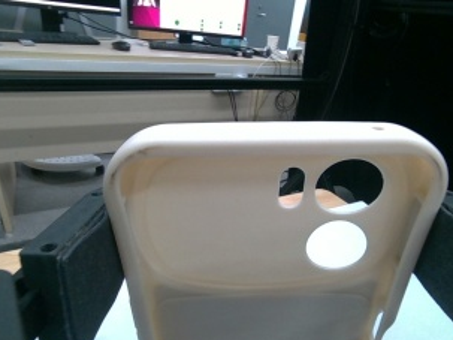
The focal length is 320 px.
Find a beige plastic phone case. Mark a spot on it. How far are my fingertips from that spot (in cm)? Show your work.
Where the fingertips would meet: pixel (262, 198), depth ≈ 11.2 cm
Beige plastic phone case: pixel (244, 295), depth ≈ 8.9 cm
Forward = object depth - fingertip depth = 8.9 - 11.2 = -2.3 cm
Right of the fingertips ≈ -0.7 cm
Down from the fingertips ≈ 2.5 cm
Total distance = √(forward² + right² + down²) = √((-2.3)² + (-0.7)² + 2.5²) = 3.5 cm
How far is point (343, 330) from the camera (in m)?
0.096
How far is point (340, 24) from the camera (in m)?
1.342
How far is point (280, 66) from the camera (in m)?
1.664
